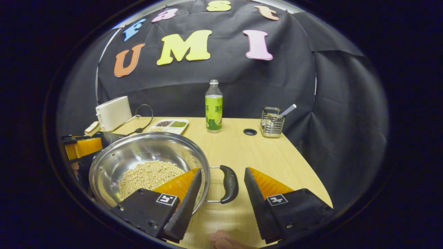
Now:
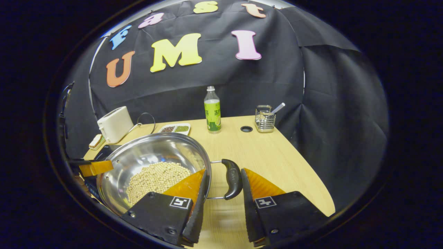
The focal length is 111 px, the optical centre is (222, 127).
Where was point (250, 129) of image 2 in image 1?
[254, 132]
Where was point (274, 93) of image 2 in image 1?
[284, 97]
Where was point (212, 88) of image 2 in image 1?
[216, 82]
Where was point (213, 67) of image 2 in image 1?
[220, 64]
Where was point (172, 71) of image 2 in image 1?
[178, 65]
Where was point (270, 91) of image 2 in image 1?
[279, 95]
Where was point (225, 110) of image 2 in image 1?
[229, 110]
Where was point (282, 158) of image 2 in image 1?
[288, 168]
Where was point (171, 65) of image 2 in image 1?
[178, 59]
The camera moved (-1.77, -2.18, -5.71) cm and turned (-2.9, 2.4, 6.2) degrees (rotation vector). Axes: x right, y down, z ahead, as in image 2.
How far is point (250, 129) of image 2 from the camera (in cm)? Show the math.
In image 1: (254, 132)
Lens distortion: small
Corrected for the turn = (254, 132) rotated by (2.9, -2.4, -6.2) degrees = (249, 123)
Shift in y = 123 − 129 = -6 px, too small to triangulate
Depth ≈ 48.1 cm
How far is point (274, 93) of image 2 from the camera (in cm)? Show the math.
In image 1: (284, 97)
Lens distortion: too large to triangulate
Depth ≈ 66.5 cm
